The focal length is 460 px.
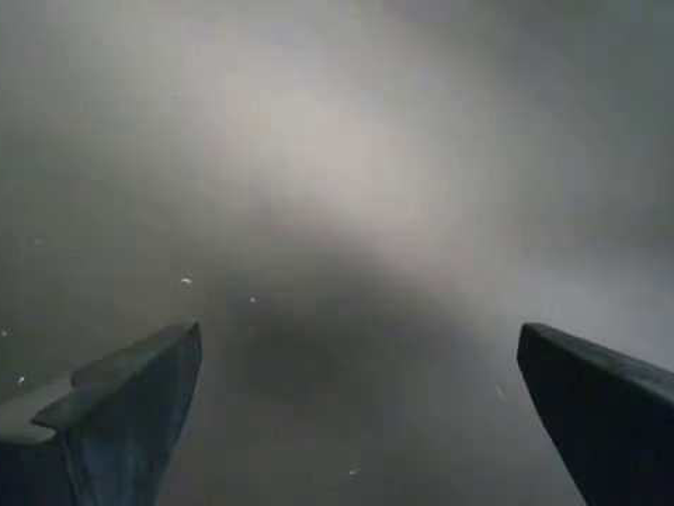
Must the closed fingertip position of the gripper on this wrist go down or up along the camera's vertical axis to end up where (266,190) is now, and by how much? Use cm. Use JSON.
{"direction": "up", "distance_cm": 4.6}

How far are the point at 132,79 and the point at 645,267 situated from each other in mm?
225

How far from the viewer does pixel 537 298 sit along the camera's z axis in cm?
18.9

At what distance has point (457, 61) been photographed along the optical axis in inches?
7.41

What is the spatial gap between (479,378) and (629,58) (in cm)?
14.4

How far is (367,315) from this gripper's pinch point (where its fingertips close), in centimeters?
8.0

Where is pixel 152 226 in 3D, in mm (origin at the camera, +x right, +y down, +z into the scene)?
(-78, -11, 188)

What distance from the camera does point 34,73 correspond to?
186mm

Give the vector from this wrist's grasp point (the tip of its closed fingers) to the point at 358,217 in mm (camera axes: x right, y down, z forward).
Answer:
(3, -34, 80)

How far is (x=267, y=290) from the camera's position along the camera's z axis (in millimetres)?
189

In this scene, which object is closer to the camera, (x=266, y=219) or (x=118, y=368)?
(x=118, y=368)

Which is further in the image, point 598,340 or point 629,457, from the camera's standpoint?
point 598,340

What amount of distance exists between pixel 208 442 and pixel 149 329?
0.054m

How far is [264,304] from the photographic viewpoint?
18.9 cm

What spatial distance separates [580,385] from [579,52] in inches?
6.14

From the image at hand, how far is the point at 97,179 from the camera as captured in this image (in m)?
0.187

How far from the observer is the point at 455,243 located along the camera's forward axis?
0.620ft

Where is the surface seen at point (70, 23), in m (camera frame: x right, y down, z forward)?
(-0.112, -0.097, 0.186)

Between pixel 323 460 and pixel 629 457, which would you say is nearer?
pixel 629 457

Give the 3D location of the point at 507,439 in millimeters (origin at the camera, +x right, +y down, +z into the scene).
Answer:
(71, 77, 190)

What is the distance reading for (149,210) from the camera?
187 mm

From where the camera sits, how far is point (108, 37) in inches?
7.34

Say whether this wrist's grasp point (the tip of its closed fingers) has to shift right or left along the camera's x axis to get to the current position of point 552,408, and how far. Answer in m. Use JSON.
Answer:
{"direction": "right", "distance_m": 0.039}

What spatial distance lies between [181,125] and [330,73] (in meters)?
0.065

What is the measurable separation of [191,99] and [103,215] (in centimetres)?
6.1
